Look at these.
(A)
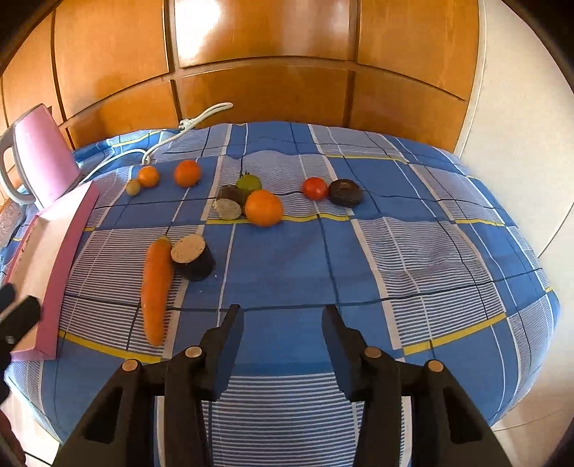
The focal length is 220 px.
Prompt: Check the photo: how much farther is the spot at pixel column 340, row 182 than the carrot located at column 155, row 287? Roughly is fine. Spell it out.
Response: Ten centimetres.

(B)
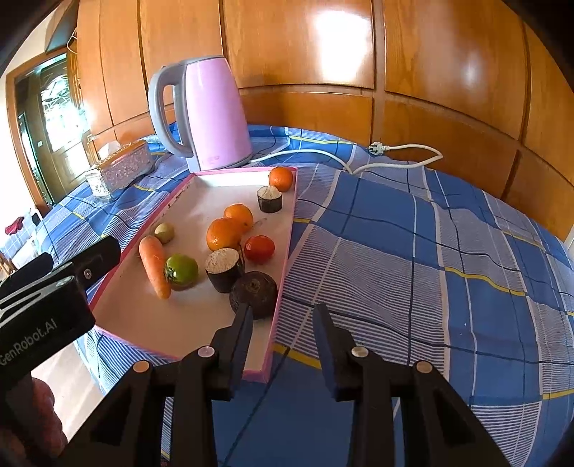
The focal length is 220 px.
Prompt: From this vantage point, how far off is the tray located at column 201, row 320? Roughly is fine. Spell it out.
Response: Eighteen centimetres.

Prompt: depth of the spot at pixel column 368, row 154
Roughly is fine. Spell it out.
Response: Forty-three centimetres.

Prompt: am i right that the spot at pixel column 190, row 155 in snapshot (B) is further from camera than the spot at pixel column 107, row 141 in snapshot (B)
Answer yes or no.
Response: No.

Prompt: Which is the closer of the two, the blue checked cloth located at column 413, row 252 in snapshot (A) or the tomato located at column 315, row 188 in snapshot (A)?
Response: The blue checked cloth.

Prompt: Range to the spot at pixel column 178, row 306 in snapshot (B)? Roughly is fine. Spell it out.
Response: Nineteen centimetres.

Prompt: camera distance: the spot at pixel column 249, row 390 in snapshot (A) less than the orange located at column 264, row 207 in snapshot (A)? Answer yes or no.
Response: Yes.

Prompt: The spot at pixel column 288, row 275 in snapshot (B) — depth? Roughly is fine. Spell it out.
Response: Twenty-one centimetres.

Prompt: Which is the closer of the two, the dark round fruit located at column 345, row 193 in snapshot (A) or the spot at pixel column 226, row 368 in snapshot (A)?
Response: The spot at pixel column 226, row 368 in snapshot (A).

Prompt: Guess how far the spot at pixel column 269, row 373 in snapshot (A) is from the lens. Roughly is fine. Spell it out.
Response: Thirteen centimetres.

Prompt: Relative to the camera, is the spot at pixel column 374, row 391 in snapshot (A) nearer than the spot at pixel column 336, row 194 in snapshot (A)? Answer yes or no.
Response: Yes.

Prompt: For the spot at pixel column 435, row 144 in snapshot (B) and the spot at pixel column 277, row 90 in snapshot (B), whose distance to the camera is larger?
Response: The spot at pixel column 277, row 90 in snapshot (B).

